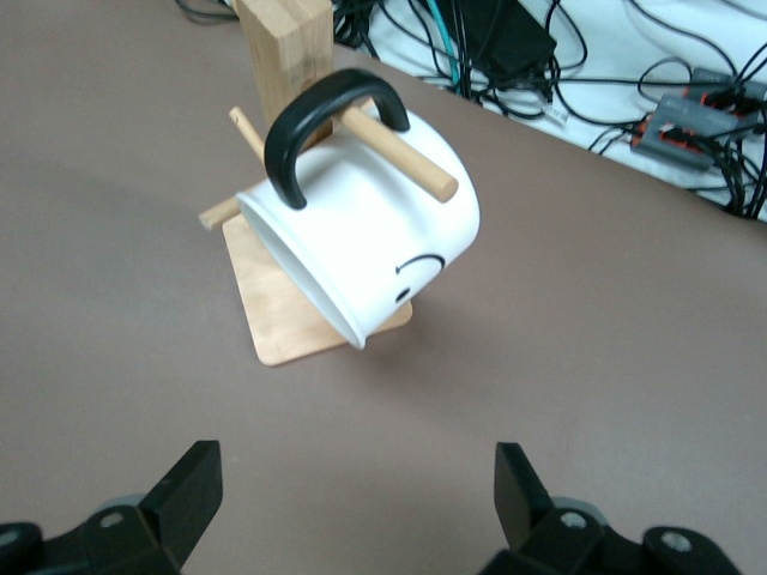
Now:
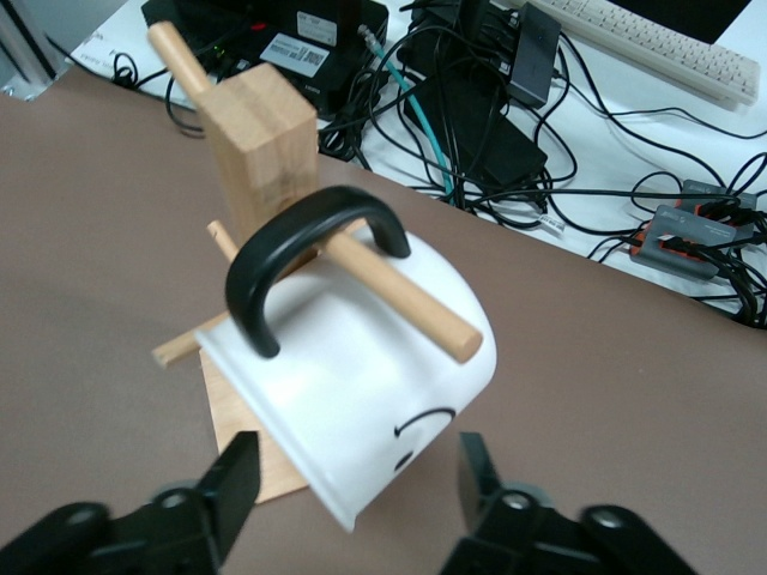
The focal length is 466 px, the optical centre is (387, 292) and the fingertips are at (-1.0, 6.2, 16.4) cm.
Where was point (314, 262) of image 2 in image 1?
[331, 137]
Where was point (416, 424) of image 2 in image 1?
[412, 265]
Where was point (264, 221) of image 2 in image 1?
[291, 98]
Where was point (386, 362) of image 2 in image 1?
[389, 215]
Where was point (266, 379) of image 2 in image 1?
[297, 224]
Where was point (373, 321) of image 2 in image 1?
[379, 182]
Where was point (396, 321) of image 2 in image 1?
[397, 181]
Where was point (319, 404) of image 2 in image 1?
[338, 244]
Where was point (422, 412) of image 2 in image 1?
[417, 256]
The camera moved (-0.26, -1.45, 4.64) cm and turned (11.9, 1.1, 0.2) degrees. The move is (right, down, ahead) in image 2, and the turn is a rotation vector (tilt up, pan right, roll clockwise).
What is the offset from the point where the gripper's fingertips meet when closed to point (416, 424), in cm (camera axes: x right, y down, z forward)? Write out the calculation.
Match in image 1: (412, 265)
Lens distortion: small
Corrected for the turn = (412, 265) rotated by (-11.9, -1.1, -0.2) degrees = (403, 362)
Parallax in y = 362 - 424 = -62 px
Pixels from centre = 362 - 292 = 70 px
Depth = (focal length × move down - pixels from centre × move ahead) / parallax = (466 × (-1.45) - 70 × 4.64) / (-62) = (-675.7 - 324.8) / (-62) = -1000.5 / (-62) = 16.1 cm
Right of the camera = (x - centre x) × depth / focal length = (416 - 387) × 16.1 / 466 = 1.0 cm
Down from the camera = (y - centre y) × depth / focal length = (424 - 292) × 16.1 / 466 = 4.6 cm
From the fingertips = (right, down, depth) - fingertips = (1.0, 4.6, 16.1) - (-1.0, 6.2, 16.4) = (2.0, -1.6, -0.3) cm
Would closing now pinch that exact spot? maybe
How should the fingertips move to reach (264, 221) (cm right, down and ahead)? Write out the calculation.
Match in image 1: (291, 98)
Lens distortion: small
Corrected for the turn = (291, 98) rotated by (-11.9, -1.1, -0.2) degrees = (287, 204)
Parallax in x = 287 - 264 = 23 px
Pixels from centre = 287 - 387 = -100 px
Depth = (focal length × move right - pixels from centre × move ahead) / parallax = (466 × (-0.26) - (-100) × 4.64) / 23 = (-121.16 - (-464)) / 23 = 342.84 / 23 = 14.9 cm
Right of the camera = (x - centre x) × depth / focal length = (264 - 387) × 14.9 / 466 = -3.9 cm
Down from the camera = (y - centre y) × depth / focal length = (221 - 292) × 14.9 / 466 = -2.3 cm
From the fingertips = (right, down, depth) - fingertips = (-3.9, -2.3, 14.9) - (-1.0, 6.2, 16.4) = (-2.9, -8.5, -1.5) cm
Would closing now pinch that exact spot? no
